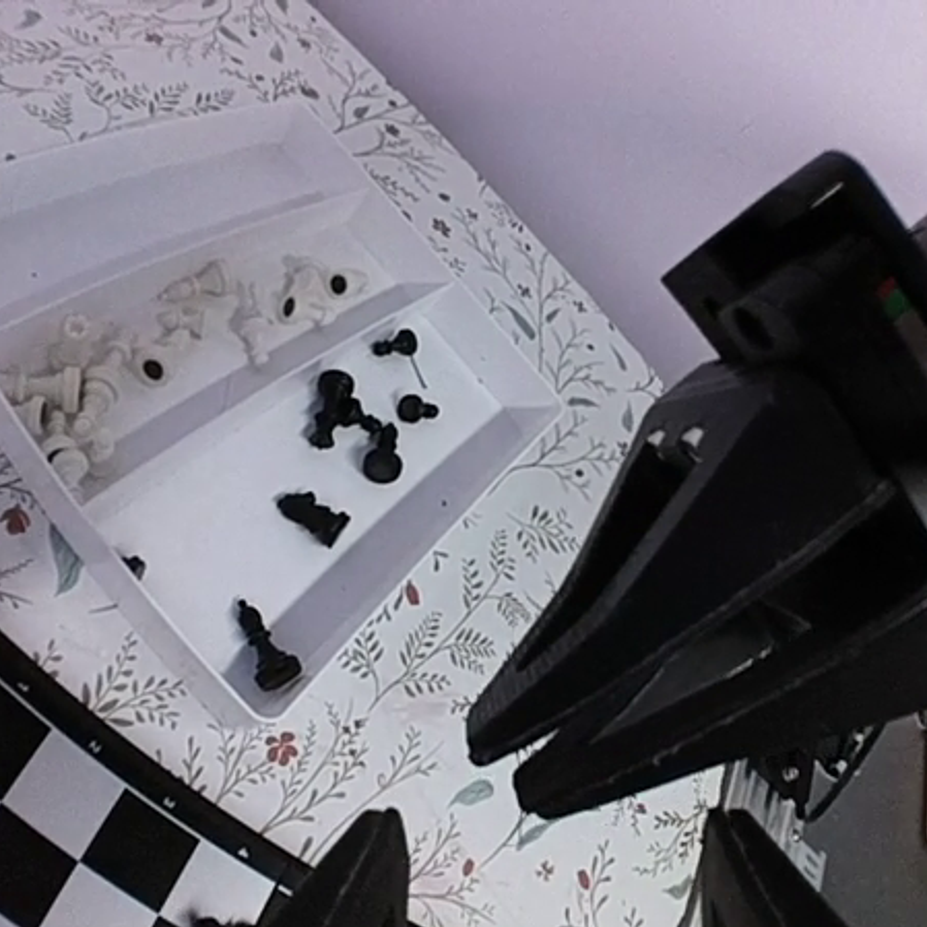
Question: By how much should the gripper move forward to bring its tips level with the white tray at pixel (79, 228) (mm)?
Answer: 239 mm

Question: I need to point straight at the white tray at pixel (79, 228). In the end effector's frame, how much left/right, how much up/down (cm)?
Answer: left: 23.3 cm, up: 8.2 cm

